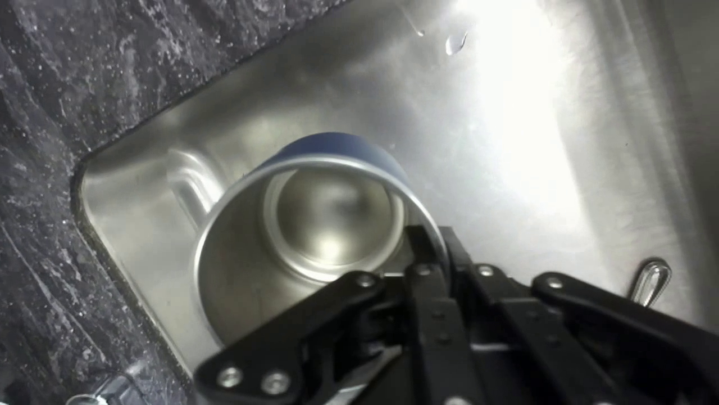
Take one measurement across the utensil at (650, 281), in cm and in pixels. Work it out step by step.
True size ~ 2.5 cm
Edge pixels: (637, 275), (664, 289)
Apparent size = sqrt((664 - 637)**2 + (289 - 275)**2) = 30 px
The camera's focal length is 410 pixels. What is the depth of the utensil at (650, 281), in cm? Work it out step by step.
Depth = focal length * true size / apparent size = 410 * 2.5 / 30 = 34.2 cm
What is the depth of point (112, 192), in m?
0.329
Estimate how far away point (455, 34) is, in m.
0.329
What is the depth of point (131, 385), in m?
0.326
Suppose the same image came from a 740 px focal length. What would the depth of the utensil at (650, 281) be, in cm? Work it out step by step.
Depth = focal length * true size / apparent size = 740 * 2.5 / 30 = 61.7 cm
